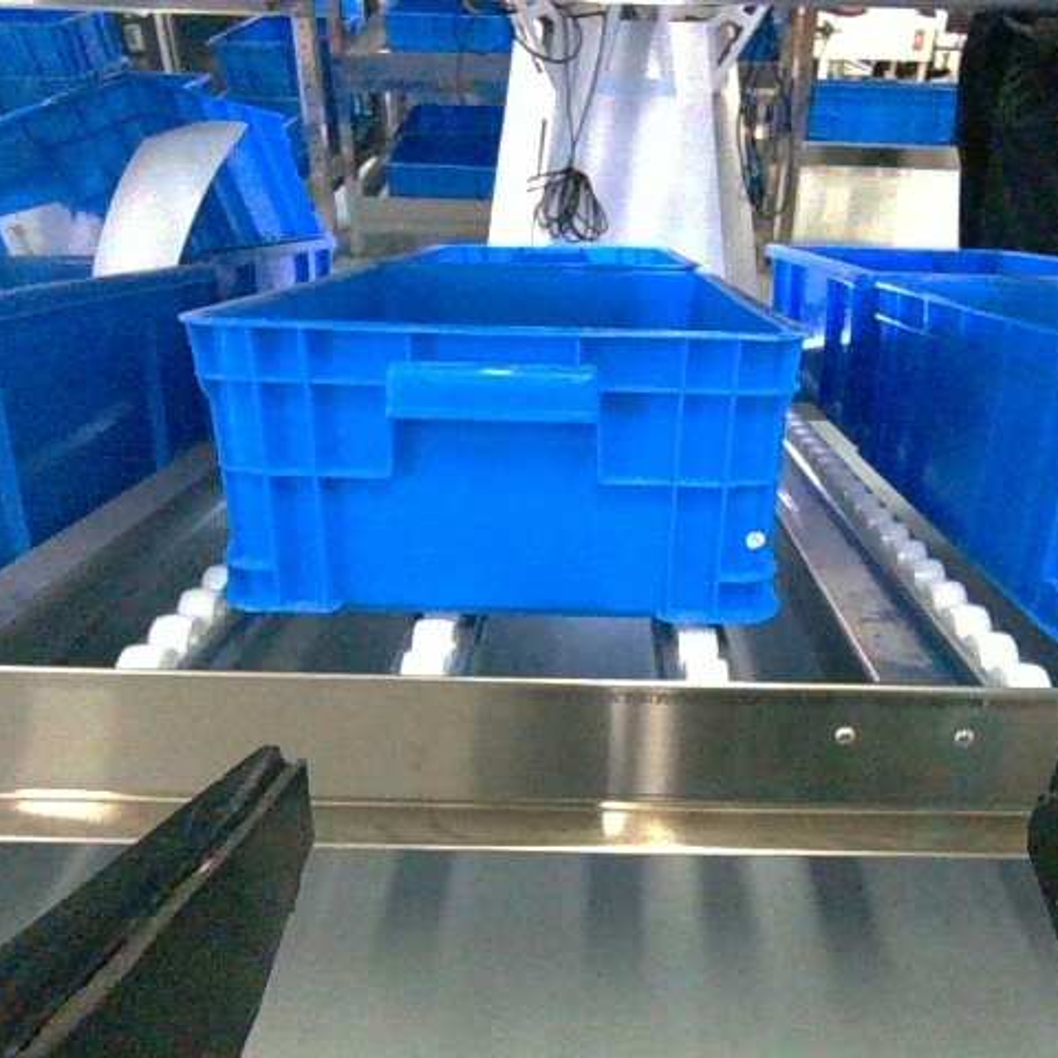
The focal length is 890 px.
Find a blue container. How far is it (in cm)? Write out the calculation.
Position in the image: (470, 439)
Edges: (216, 433), (778, 447)
Size in the image = √((778 − 216)² + (447 − 433)²) = 562 px
Actual size ≈ 29.0 cm
Depth = focal length × actual size / size in the image = 890 × 29.0 / 562 = 45.9 cm
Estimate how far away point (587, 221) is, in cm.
167.3
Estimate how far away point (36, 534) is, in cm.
55.8
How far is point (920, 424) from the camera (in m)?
0.708
